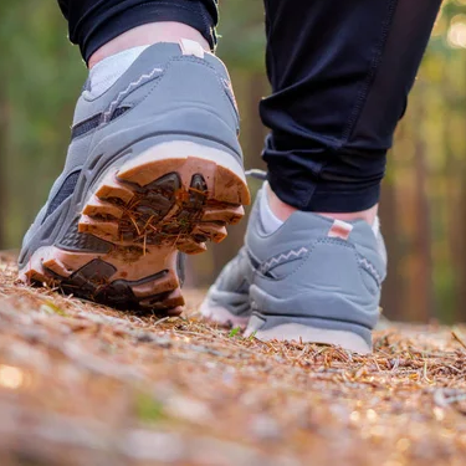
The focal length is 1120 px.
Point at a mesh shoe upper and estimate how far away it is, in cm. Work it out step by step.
Position in the image: (306, 274)
Opposite edges: (218, 277), (385, 272)
Size in the image = √((385 − 218)² + (277 − 272)²) = 167 px
Real size ≈ 11.2 cm
Depth = focal length × real size / size in the image = 1120 × 11.2 / 167 = 75.1 cm
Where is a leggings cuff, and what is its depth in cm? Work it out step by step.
Position in the image: (148, 16)
Opposite edges: (78, 34), (206, 13)
Size in the image = √((206 − 78)² + (34 − 13)²) = 130 px
Real size ≈ 7.8 cm
Depth = focal length × real size / size in the image = 1120 × 7.8 / 130 = 67.2 cm
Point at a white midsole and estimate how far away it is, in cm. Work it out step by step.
Position in the image: (308, 336)
Opposite edges: (247, 327), (369, 344)
Size in the image = √((369 − 247)² + (344 − 327)²) = 123 px
Real size ≈ 7.9 cm
Depth = focal length × real size / size in the image = 1120 × 7.9 / 123 = 71.9 cm
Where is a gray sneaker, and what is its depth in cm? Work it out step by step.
Position in the image: (141, 184)
Opposite edges: (83, 296), (210, 55)
Size in the image = √((210 − 83)² + (296 − 55)²) = 272 px
Real size ≈ 15.9 cm
Depth = focal length × real size / size in the image = 1120 × 15.9 / 272 = 65.5 cm
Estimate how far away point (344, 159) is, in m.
0.734
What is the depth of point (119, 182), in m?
0.629
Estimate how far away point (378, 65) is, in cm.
72.2
